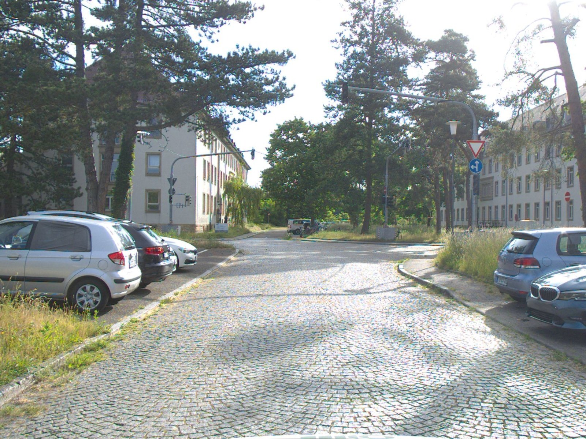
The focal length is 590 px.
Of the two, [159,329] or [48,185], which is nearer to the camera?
[159,329]

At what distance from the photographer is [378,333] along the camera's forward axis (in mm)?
8462

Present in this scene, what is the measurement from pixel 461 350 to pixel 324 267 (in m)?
13.0

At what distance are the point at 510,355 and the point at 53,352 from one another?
17.7 feet

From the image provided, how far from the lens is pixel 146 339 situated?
26.8 feet

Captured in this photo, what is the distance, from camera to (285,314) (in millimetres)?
9998

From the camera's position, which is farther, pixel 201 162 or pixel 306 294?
pixel 201 162

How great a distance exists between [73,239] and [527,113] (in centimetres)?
2664

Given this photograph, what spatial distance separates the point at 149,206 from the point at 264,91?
2943 cm

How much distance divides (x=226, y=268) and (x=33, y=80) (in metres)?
13.3

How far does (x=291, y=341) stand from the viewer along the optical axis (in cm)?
780

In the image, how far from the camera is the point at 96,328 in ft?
27.0

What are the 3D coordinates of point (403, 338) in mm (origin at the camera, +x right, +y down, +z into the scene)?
(1506, 1552, 8007)

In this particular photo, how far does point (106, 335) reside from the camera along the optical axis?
832cm

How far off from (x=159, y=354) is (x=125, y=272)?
3.03m

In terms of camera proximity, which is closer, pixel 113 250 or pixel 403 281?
pixel 113 250

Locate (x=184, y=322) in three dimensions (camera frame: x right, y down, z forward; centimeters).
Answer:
(-171, 155, 943)

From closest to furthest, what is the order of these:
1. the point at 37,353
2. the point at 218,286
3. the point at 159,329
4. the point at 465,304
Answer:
1. the point at 37,353
2. the point at 159,329
3. the point at 465,304
4. the point at 218,286

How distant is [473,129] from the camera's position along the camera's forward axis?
1781 inches

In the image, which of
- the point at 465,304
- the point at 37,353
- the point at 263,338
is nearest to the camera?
the point at 37,353

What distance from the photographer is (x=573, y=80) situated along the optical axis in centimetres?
2820

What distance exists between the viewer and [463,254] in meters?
18.6

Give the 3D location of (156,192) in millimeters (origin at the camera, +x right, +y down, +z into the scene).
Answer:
(-13448, -2486, 58842)
